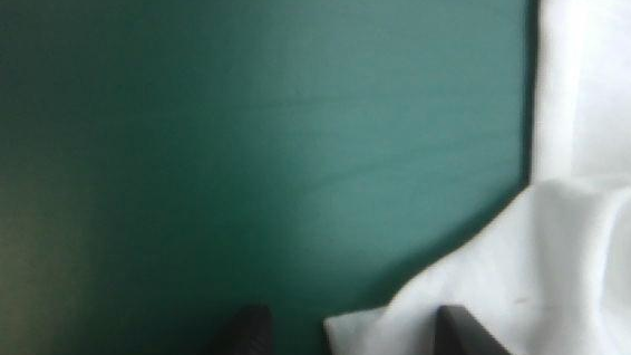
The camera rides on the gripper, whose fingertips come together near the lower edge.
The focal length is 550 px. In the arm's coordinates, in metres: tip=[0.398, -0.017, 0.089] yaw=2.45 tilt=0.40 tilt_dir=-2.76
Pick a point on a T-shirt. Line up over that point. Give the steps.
T-shirt: pixel (580, 295)
Spot straight below the gripper: (355, 340)
Gap right in the image ≈ 0.055 m
Gap up in the image ≈ 0.007 m
Image right, in the arm's axes = (cos(yaw), sin(yaw)) = (cos(2.45), sin(2.45)) = (-0.770, 0.638)
Image up, in the arm's axes = (-sin(yaw), cos(yaw)) = (-0.638, -0.770)
Move = gap right · image right + gap up · image up = 0.055 · (-0.770, 0.638) + 0.007 · (-0.638, -0.770) = (-0.047, 0.030) m
Goal = tip + move = (0.398, -0.017) + (-0.047, 0.030) = (0.351, 0.013) m
Length of the move = √((-0.047)² + 0.030²) = 0.056 m
Lined up before moving (within 0.02 m)? 0.056 ≥ 0.02, so no
